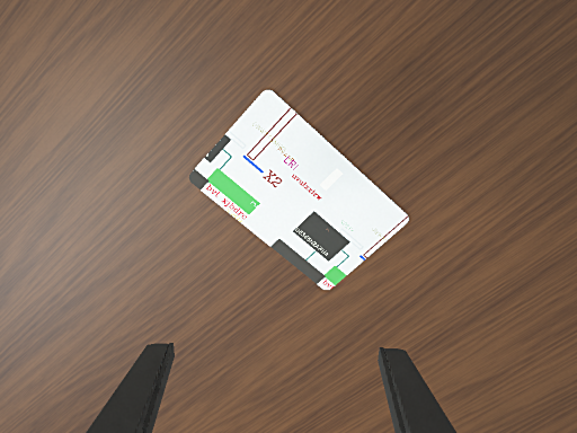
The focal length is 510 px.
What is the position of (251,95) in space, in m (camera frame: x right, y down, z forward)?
(-0.015, -0.049, 0.206)

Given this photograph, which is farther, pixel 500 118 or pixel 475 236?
pixel 475 236

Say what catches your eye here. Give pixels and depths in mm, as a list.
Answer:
- card [298, 192]: 223 mm

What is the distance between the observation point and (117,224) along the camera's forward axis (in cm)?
23.4

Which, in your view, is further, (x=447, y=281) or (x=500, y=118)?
(x=447, y=281)

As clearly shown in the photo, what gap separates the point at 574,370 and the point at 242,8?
238 millimetres

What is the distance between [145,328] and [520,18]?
218 mm

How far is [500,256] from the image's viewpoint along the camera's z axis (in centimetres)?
23.4

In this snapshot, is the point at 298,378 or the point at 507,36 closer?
the point at 507,36

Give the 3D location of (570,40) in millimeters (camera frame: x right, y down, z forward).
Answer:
(108, -67, 193)

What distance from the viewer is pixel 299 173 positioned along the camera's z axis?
0.719 feet

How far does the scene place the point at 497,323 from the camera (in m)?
0.250

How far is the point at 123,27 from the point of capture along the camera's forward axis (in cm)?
19.7

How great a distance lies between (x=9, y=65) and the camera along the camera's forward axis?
20.4cm

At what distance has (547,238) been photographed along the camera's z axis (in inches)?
9.04

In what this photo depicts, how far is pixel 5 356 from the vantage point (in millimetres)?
270

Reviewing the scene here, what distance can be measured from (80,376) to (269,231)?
5.40 inches

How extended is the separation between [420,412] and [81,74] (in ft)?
0.577
